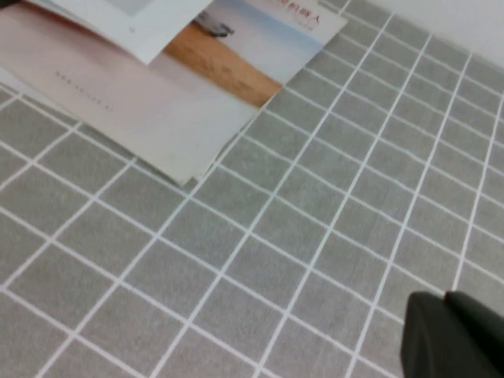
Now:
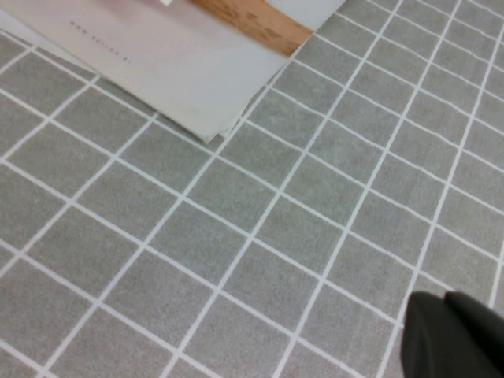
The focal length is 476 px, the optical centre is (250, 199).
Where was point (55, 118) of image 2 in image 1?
[38, 161]
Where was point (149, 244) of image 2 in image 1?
[124, 280]
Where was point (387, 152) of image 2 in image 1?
[349, 196]
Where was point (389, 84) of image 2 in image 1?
[351, 133]
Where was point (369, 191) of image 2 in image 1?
[332, 232]
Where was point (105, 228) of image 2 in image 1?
[83, 265]
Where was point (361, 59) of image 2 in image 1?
[326, 110]
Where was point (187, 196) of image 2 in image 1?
[162, 235]
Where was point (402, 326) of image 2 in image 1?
[359, 357]
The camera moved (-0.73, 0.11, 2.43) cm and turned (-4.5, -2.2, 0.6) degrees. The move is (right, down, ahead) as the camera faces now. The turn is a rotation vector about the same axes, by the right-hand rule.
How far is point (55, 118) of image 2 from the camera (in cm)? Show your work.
Same point in image 1: (38, 161)
Lens distortion: small
With the camera's turn undone = (38, 161) rotated by (4.5, 2.2, -0.6) degrees = (57, 126)
Disparity in y = 126 - 118 = 8 px, too small to triangulate
Depth by eye ≈ 29.9 cm
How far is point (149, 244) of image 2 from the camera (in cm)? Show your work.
Same point in image 1: (124, 280)
Lens distortion: small
With the camera's turn undone = (124, 280) rotated by (4.5, 2.2, -0.6) degrees = (145, 243)
Disparity in x = 145 - 149 = -4 px, too small to triangulate
Depth by eye ≈ 26.8 cm
